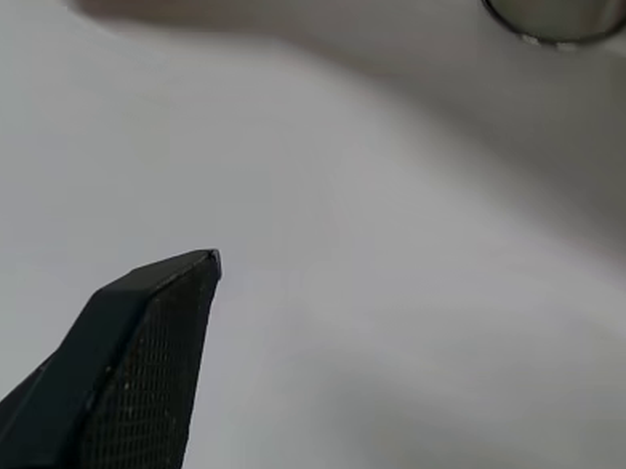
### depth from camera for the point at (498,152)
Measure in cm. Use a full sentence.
The depth of the point at (498,152) is 21.0 cm.

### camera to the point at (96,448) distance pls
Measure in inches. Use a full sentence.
The distance from the camera to the point at (96,448) is 2.5 in.

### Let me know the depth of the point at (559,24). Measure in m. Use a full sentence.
The point at (559,24) sits 0.220 m from the camera.

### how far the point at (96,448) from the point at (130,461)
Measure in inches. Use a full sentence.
distance from the point at (96,448) to the point at (130,461) is roughly 0.3 in

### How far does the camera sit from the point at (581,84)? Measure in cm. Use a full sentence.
Looking through the camera, the point at (581,84) is about 22.0 cm away.

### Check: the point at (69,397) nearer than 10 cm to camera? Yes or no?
yes

